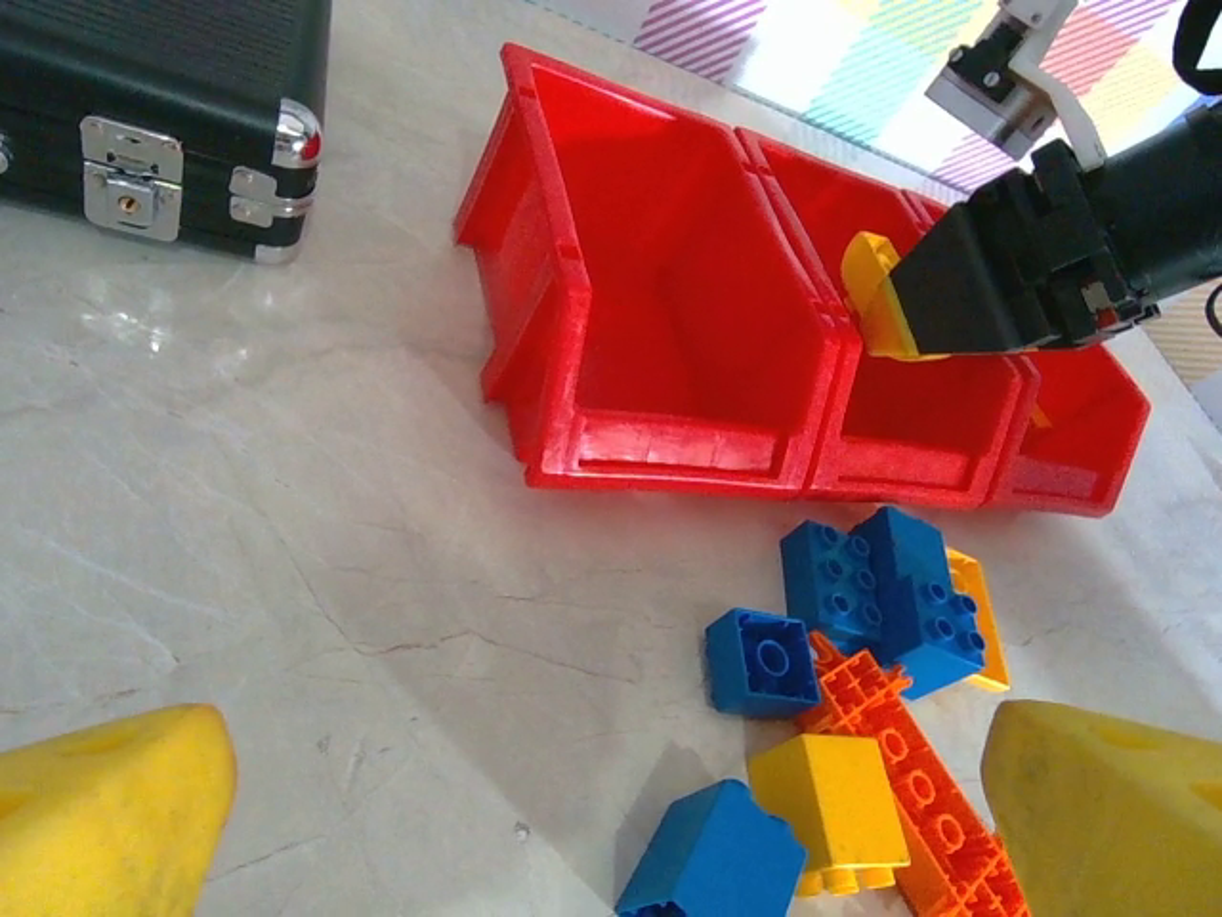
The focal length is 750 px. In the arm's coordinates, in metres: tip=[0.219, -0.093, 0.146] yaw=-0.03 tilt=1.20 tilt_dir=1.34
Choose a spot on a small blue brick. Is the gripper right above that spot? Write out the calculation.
Small blue brick: at (764, 660)
Where the gripper would land: (356, 911)
Offset right in the picture: about 0.125 m
Offset up in the picture: about 0.085 m
Picture right, in the arm's axes = (cos(yaw), sin(yaw)) = (cos(-0.03), sin(-0.03)) = (1.000, -0.030)
Picture up, in the arm's axes = (-sin(yaw), cos(yaw)) = (0.030, 1.000)
Move = offset right * picture right + offset up * picture up = 0.125 * (1.000, -0.030) + 0.085 * (0.030, 1.000) = (0.128, 0.081) m
Goal = tip + move = (0.219, -0.093) + (0.128, 0.081) = (0.347, -0.012) m
Length of the move = sqrt(0.128^2 + 0.081^2) = 0.151 m
Lined up (within 0.02 m)? 0.151 >= 0.02, so no
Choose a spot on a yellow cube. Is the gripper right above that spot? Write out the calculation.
Yellow cube: at (831, 803)
Where the gripper would land: (356, 911)
Offset right in the picture: about 0.130 m
Offset up in the picture: about 0.033 m
Picture right, in the arm's axes = (cos(yaw), sin(yaw)) = (cos(-0.03), sin(-0.03)) = (1.000, -0.030)
Picture up, in the arm's axes = (-sin(yaw), cos(yaw)) = (0.030, 1.000)
Move = offset right * picture right + offset up * picture up = 0.130 * (1.000, -0.030) + 0.033 * (0.030, 1.000) = (0.131, 0.029) m
Goal = tip + move = (0.219, -0.093) + (0.131, 0.029) = (0.350, -0.064) m
Length of the move = sqrt(0.131^2 + 0.029^2) = 0.134 m
Lined up (within 0.02 m)? 0.134 >= 0.02, so no
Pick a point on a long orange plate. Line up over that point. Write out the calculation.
Long orange plate: at (907, 755)
Where the gripper would land: (356, 911)
Offset right in the picture: about 0.179 m
Offset up in the picture: about 0.057 m
Picture right, in the arm's axes = (cos(yaw), sin(yaw)) = (cos(-0.03), sin(-0.03)) = (1.000, -0.030)
Picture up, in the arm's axes = (-sin(yaw), cos(yaw)) = (0.030, 1.000)
Move = offset right * picture right + offset up * picture up = 0.179 * (1.000, -0.030) + 0.057 * (0.030, 1.000) = (0.181, 0.052) m
Goal = tip + move = (0.219, -0.093) + (0.181, 0.052) = (0.400, -0.041) m
Length of the move = sqrt(0.181^2 + 0.052^2) = 0.188 m
Already lined up (within 0.02 m)? 0.188 >= 0.02, so no
